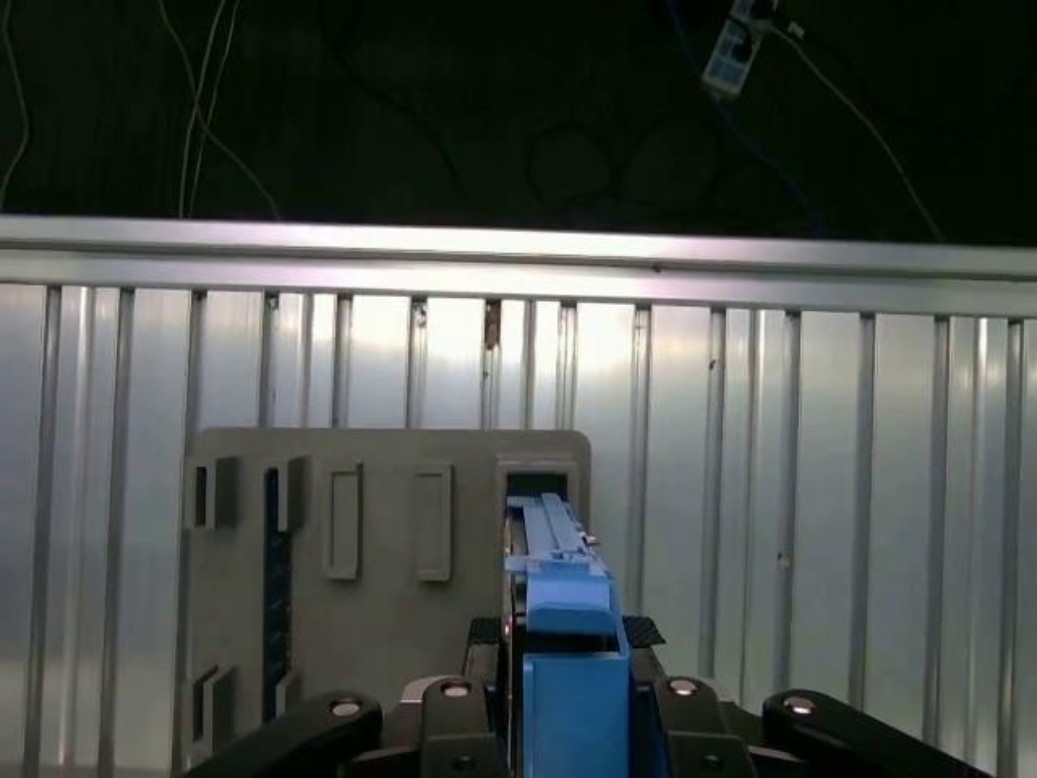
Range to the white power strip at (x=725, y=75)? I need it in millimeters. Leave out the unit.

1170

